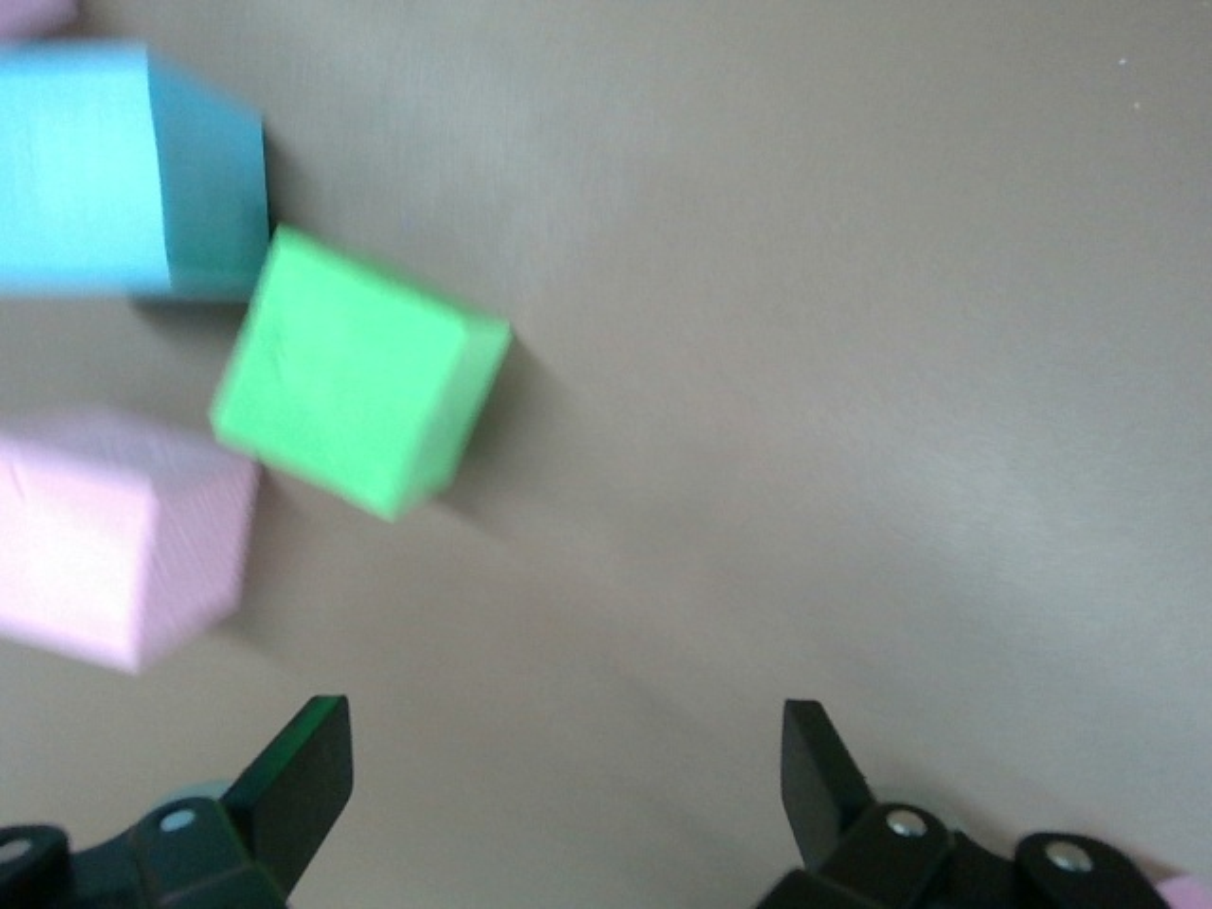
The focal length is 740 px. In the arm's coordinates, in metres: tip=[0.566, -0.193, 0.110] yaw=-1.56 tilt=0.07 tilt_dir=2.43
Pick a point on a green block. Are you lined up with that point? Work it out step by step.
Green block: at (356, 374)
Spot straight below the gripper: (599, 583)
Gap right in the picture: about -0.065 m
Gap up in the picture: about 0.082 m
Picture right, in the arm's axes = (cos(yaw), sin(yaw)) = (cos(-1.56), sin(-1.56)) = (0.011, -1.000)
Picture up, in the arm's axes = (-sin(yaw), cos(yaw)) = (1.000, 0.011)
Move = gap right * picture right + gap up * picture up = -0.065 * (0.011, -1.000) + 0.082 * (1.000, 0.011) = (0.081, 0.066) m
Goal = tip + move = (0.566, -0.193) + (0.081, 0.066) = (0.647, -0.127) m
Length of the move = sqrt(0.081^2 + 0.066^2) = 0.104 m
Lined up (within 0.02 m)? 0.104 >= 0.02, so no
